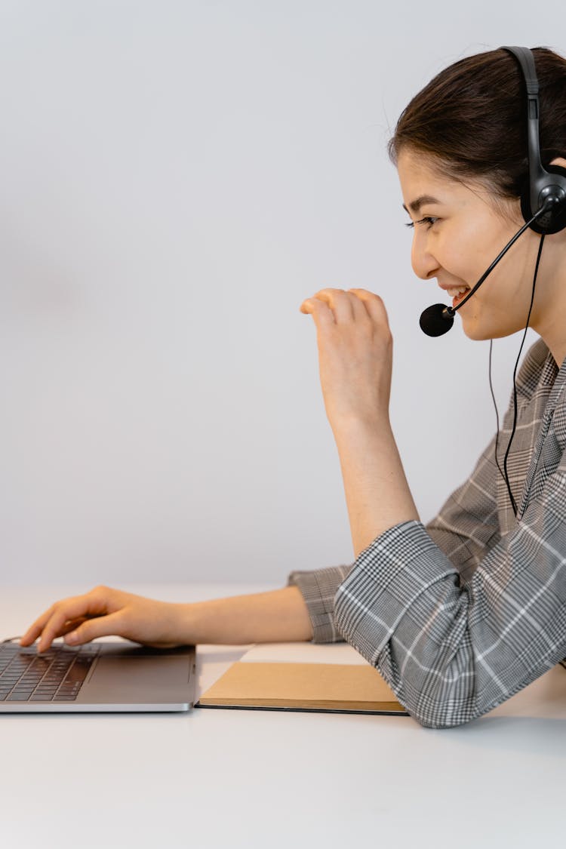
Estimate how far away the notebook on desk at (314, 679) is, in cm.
94.0
